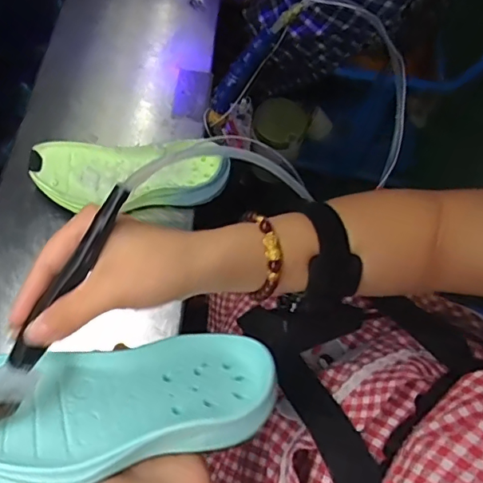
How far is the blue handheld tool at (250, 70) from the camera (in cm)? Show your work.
Edges: (302, 0), (209, 134)
Physical span parallel to the image plane ≈ 19.6 cm
Span in pixels = √((302 − 209)² + (134 − 0)²) = 163 px
Focal length ≈ 510 px
Distance from the camera = focal length × physical span ÷ span in pixels = 510 × 19.6 ÷ 163 = 61.3 cm
